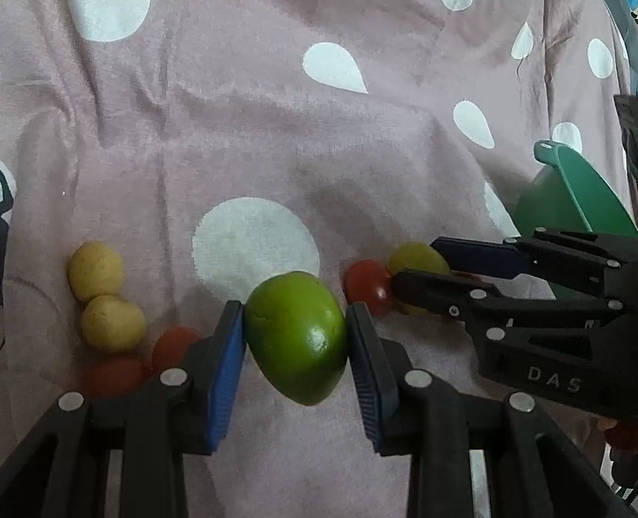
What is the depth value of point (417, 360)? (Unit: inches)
7.1 inches.
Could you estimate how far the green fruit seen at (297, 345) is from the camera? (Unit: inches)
Looks like 4.0 inches.
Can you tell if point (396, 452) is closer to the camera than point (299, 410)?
yes
